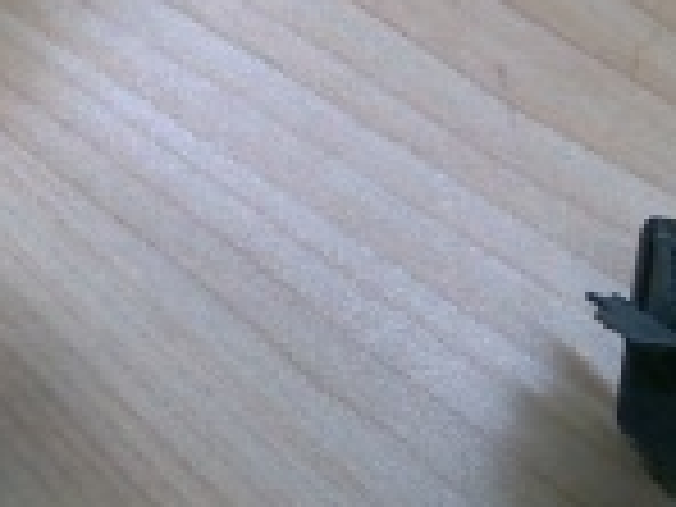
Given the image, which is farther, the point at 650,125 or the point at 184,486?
the point at 650,125

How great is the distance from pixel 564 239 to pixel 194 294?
0.143ft

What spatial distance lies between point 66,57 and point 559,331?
6.9 cm

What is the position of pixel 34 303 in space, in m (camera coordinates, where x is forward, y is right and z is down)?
(0.108, -0.034, 0.006)

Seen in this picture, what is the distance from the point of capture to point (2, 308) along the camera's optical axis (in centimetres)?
10.7

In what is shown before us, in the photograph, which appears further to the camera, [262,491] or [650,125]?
[650,125]

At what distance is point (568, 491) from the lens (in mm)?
106

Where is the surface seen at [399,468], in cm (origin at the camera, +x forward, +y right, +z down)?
(10.5, 0.6, 2.2)

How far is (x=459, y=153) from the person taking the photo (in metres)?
0.124

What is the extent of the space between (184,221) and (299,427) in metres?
0.028

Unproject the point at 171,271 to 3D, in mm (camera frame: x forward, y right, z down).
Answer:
(112, -19, 2)

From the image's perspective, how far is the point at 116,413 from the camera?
0.104 meters

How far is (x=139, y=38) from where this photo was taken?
127 mm

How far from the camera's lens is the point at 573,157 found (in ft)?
0.412

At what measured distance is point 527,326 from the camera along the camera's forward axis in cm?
11.4

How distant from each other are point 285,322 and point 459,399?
20 mm

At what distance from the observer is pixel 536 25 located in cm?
13.5

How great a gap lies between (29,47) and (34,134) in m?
0.014

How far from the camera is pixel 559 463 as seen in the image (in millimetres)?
107
